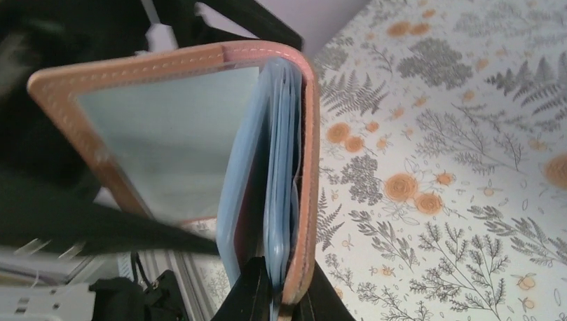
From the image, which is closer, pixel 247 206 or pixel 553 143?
pixel 247 206

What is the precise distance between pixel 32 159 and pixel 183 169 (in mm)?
61

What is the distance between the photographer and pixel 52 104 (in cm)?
9.6

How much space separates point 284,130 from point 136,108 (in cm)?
5.5

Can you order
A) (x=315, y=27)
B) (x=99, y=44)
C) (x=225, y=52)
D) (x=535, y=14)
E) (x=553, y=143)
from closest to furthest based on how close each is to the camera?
1. (x=225, y=52)
2. (x=99, y=44)
3. (x=553, y=143)
4. (x=535, y=14)
5. (x=315, y=27)

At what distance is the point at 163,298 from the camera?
1.602ft

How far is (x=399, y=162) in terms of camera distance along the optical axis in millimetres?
420

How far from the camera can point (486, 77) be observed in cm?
42.1

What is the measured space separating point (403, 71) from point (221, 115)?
47.1 cm

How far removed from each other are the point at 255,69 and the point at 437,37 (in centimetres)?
51.1

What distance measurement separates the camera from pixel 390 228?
380 mm

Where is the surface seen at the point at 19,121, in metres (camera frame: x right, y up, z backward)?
(-0.099, 0.015, -0.111)

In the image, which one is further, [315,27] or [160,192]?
[315,27]

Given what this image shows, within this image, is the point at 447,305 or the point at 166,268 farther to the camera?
the point at 166,268

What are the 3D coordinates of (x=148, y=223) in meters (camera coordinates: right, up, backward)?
(-0.042, -0.020, -0.093)

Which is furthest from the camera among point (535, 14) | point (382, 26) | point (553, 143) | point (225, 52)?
point (382, 26)

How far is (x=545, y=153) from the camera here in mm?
337

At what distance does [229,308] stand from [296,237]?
0.022 m

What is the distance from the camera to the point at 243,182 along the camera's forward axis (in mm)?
80

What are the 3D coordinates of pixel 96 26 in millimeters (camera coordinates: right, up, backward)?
(-73, 53, -117)

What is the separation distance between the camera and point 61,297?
0.331 meters

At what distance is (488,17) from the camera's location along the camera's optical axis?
0.472 meters

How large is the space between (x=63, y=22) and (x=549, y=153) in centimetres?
44.1
